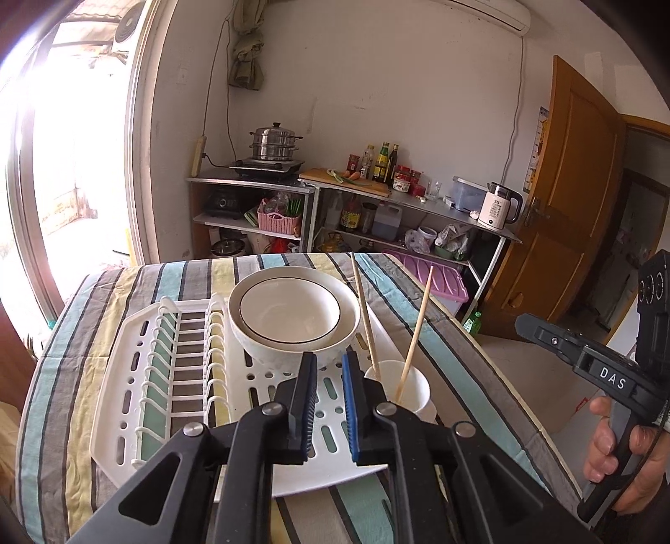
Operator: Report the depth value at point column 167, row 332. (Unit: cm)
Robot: 30.7 centimetres.
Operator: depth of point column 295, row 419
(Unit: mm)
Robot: 76 millimetres.
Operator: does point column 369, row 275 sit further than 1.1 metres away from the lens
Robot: No.
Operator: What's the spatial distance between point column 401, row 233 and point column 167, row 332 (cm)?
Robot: 151.2 centimetres.
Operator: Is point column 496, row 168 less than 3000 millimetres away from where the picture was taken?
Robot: Yes.
